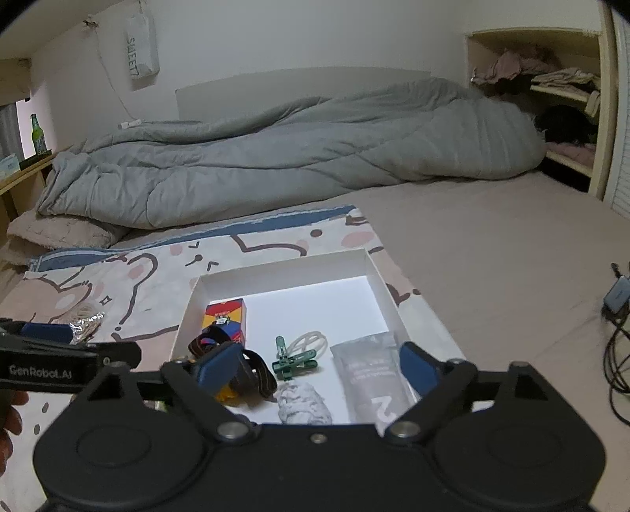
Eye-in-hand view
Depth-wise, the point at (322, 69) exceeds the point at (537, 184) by 25.8 centimetres.
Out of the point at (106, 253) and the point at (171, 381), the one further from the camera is the point at (106, 253).
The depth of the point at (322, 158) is 76.4 centimetres.
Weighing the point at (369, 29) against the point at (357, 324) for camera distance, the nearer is the point at (357, 324).
